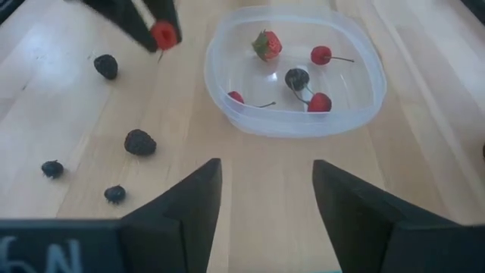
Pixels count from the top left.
sideways move needed to align with the dark blackberry at (53, 169)? No need to be exact. Write numbers in words. -> Left by seventeen centimetres.
Sideways adjustment for the red berry at (162, 30)? No need to be exact. Write numbers in words. -> Left by eight centimetres.
How far should the end effector advance along its axis to be level with the dark blackberry at (53, 169)? No need to be exact. Write numbers in words. -> Nine centimetres.
up/down in my cam frame to face the red berry at (162, 30) -> Up.
How far past the fingertips, in the pointing direction, is the red berry at (162, 30)? No need to be exact. Write numbers in words. -> Thirteen centimetres.
